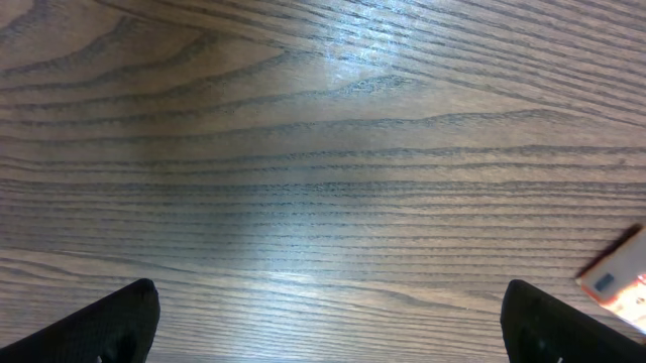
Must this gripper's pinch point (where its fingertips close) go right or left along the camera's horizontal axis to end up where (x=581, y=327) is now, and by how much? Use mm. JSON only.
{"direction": "right", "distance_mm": 54}

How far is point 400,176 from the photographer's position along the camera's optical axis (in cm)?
17.1

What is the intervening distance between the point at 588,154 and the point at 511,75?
0.070 metres

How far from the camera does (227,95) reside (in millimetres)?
146

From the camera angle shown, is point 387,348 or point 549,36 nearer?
point 549,36

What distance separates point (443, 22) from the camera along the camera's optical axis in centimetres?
14.2

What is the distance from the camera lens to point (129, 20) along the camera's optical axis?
0.427ft

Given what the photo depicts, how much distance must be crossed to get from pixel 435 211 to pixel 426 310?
75 mm

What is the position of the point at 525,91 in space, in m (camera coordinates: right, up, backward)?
(0.098, 0.044, -0.158)

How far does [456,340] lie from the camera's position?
23.0 cm

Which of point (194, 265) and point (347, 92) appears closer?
point (347, 92)

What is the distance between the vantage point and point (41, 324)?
0.616 ft

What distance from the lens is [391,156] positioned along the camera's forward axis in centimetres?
16.6

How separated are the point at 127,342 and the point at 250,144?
9.5 centimetres

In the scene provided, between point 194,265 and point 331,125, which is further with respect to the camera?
point 194,265

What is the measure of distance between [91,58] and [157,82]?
27 millimetres

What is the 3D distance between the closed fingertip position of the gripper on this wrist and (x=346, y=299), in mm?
116

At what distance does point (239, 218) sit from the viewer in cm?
17.2

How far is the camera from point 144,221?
167mm

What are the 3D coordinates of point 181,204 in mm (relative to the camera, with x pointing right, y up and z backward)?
(-72, -11, -165)

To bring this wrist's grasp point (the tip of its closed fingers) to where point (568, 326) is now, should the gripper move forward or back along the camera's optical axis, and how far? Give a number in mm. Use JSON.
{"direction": "back", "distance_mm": 28}

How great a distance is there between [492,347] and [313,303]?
142mm

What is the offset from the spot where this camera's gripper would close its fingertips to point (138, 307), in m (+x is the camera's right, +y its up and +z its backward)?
(-0.049, 0.000, 0.008)

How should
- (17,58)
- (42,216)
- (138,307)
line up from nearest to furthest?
1. (138,307)
2. (17,58)
3. (42,216)

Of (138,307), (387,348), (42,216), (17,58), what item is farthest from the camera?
(387,348)

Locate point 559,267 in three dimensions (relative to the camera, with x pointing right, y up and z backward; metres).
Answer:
(0.152, -0.055, -0.210)

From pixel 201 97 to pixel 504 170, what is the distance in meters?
0.158
